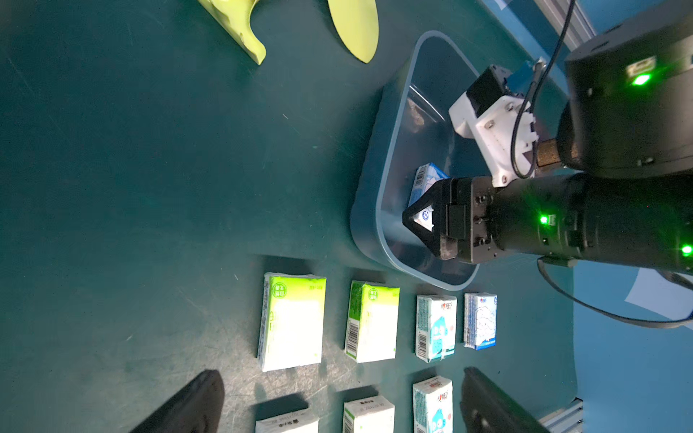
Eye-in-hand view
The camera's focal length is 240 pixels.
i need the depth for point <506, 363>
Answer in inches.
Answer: 16.7
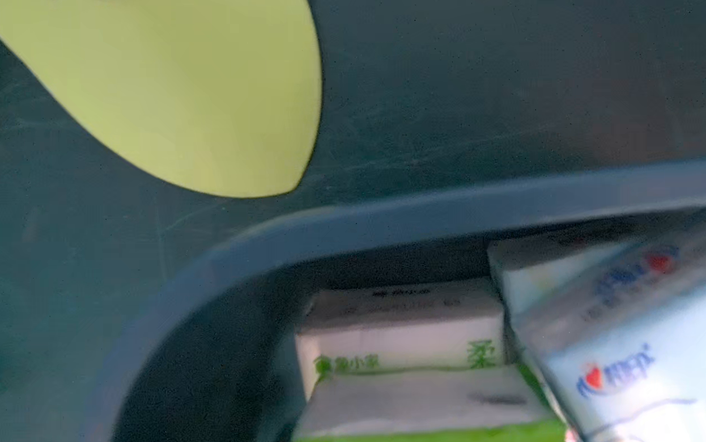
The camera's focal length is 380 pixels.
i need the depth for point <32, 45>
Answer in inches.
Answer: 4.5
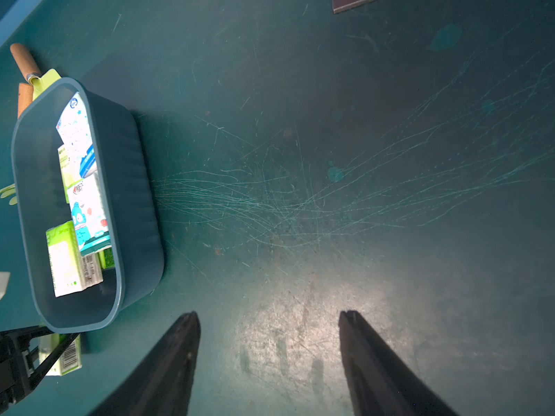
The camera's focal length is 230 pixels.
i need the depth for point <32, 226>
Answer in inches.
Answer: 10.7
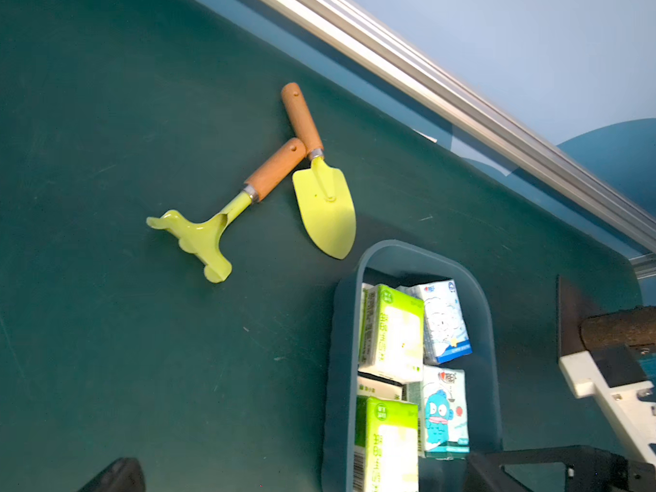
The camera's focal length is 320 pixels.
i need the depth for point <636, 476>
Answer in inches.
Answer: 8.5
